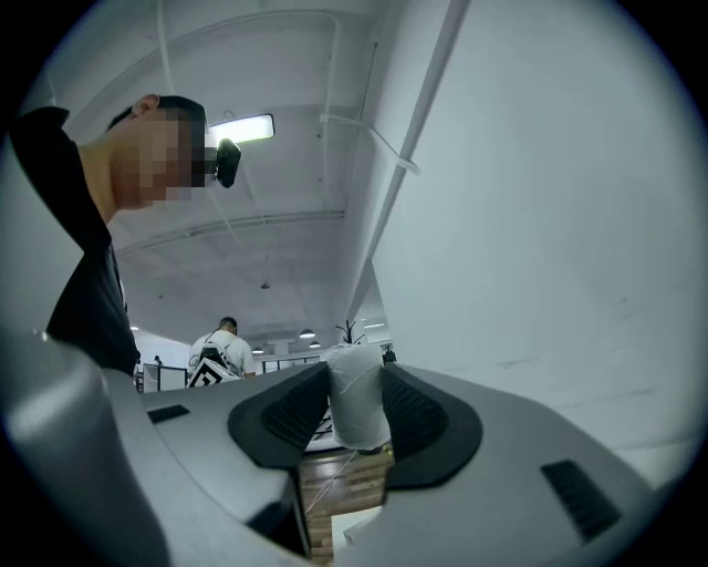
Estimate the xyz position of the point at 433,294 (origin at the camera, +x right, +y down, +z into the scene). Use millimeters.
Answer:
(393, 61, 809)

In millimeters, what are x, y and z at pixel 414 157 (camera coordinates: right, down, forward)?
(333, -715, 800)

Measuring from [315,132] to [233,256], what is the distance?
10.017ft

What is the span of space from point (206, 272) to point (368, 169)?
14.774 ft

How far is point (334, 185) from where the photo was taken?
2185 mm

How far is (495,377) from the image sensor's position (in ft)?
1.45

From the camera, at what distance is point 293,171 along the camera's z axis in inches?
77.23

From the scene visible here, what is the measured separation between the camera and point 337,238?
11.319ft

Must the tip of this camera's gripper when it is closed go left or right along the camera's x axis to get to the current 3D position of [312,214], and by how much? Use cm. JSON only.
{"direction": "left", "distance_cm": 72.2}

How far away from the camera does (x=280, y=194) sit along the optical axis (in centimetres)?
221.4

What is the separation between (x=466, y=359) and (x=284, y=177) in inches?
106.76

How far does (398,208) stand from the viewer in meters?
1.08

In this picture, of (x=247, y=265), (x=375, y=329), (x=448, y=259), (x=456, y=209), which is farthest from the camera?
(x=375, y=329)

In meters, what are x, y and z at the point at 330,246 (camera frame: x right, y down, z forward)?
(-0.579, -0.793, 3.619)

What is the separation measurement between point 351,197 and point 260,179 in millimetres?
1317

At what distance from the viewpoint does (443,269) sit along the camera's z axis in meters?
0.72

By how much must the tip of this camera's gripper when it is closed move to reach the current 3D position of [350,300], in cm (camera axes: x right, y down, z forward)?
(-10.4, 27.7, 284.9)

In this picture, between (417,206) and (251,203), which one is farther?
(251,203)

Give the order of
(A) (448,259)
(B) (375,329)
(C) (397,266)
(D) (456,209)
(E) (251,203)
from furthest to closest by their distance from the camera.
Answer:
(B) (375,329), (E) (251,203), (C) (397,266), (A) (448,259), (D) (456,209)

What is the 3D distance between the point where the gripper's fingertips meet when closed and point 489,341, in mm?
629

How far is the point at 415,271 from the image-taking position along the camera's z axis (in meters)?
0.96

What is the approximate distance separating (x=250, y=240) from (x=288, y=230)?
2.740ft

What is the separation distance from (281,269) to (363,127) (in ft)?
11.61

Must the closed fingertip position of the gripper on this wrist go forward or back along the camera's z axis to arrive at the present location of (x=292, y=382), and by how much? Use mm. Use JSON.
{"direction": "back", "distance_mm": 36}

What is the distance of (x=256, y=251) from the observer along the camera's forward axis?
3.27 m

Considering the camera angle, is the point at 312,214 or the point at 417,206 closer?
the point at 417,206

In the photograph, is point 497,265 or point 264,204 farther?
point 264,204
